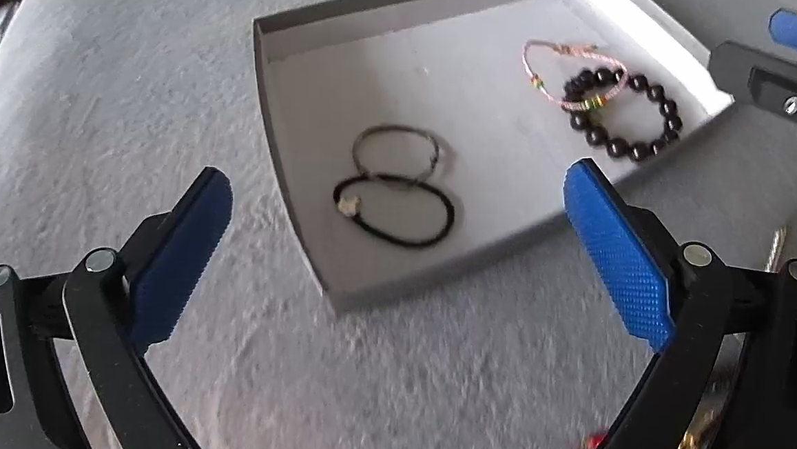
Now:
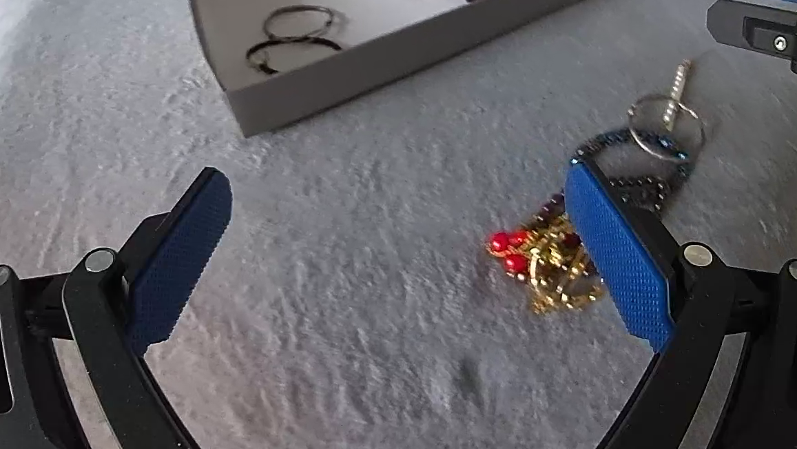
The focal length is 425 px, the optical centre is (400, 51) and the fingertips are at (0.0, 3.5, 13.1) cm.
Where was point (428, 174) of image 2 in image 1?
[540, 371]
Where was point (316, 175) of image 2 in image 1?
[420, 366]
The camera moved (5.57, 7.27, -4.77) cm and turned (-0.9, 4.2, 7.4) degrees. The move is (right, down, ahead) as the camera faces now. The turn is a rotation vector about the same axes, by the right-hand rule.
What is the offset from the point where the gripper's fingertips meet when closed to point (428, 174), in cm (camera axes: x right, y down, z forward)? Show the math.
Match in image 1: (540, 371)
Lens distortion: too large to triangulate
Estimated depth ≈ 19.6 cm
Right of the camera = (x − centre x) × depth / focal length = (428 − 400) × 19.6 / 425 = 1.3 cm
Down from the camera = (y − centre y) × depth / focal length = (174 − 51) × 19.6 / 425 = 5.7 cm
Offset = (right, down, depth) − fingertips = (1.3, 5.7, 19.6) − (0.0, 3.5, 13.1) = (1.3, 2.2, 6.5) cm
Would closing now pinch that exact spot? no
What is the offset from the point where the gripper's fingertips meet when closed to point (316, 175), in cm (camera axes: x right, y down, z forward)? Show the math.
Match in image 1: (420, 366)
Lens distortion: too large to triangulate
Estimated depth ≈ 19.6 cm
Right of the camera ≈ -4.0 cm
Down from the camera ≈ 6.0 cm
Offset = (right, down, depth) − fingertips = (-4.0, 6.0, 19.6) − (0.0, 3.5, 13.1) = (-4.0, 2.5, 6.5) cm
Would closing now pinch that exact spot? no
